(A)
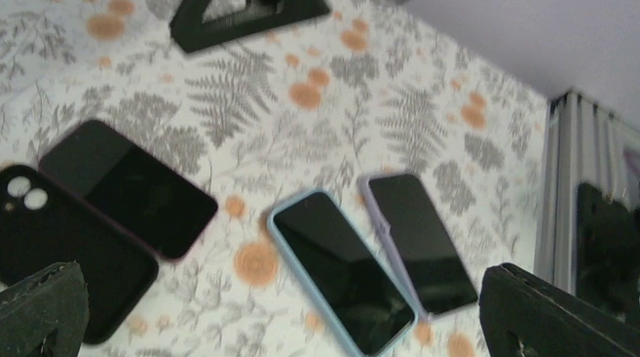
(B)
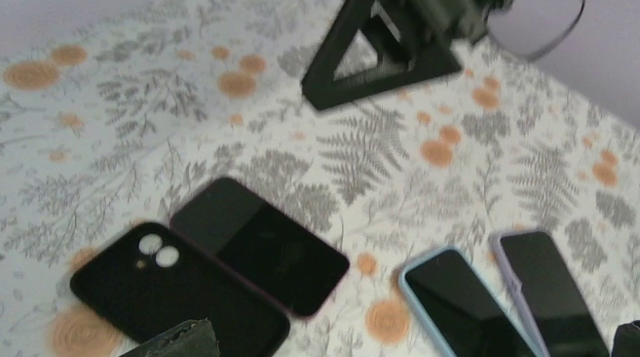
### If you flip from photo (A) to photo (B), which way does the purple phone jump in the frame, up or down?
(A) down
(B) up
A

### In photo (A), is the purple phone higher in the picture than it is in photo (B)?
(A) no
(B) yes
B

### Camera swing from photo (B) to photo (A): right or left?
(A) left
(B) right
B

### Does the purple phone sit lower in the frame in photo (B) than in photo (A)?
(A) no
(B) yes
B

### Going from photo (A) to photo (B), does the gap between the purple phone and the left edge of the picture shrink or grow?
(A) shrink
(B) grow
B

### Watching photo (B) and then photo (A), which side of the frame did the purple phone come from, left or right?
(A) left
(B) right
B

